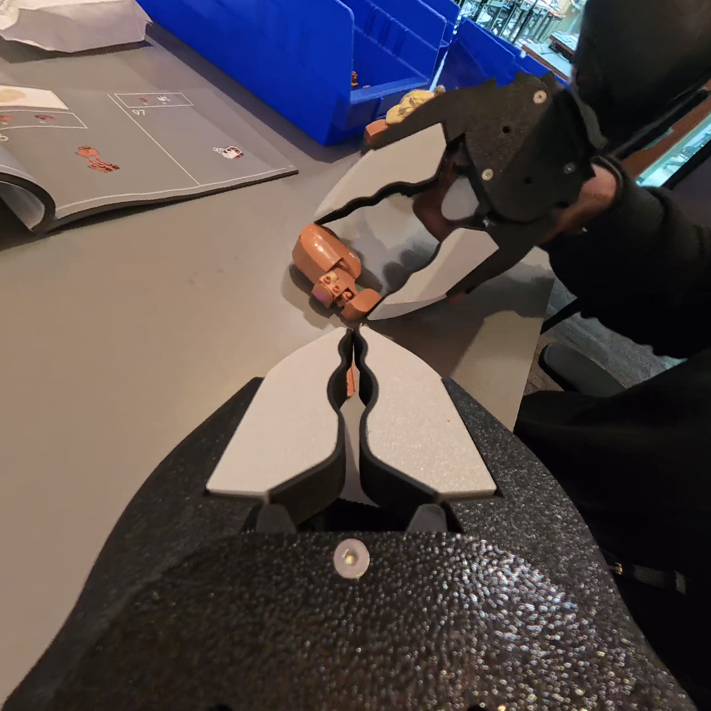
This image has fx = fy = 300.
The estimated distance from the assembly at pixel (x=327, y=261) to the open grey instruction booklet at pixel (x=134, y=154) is 16.1 cm.
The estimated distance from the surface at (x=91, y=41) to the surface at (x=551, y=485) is 43.8 cm.
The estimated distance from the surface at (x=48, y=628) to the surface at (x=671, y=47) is 26.3 cm.
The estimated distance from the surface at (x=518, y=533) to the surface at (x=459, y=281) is 15.8 cm.
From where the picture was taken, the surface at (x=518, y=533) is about 5.6 cm away.
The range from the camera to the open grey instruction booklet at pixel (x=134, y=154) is 21.2 cm.
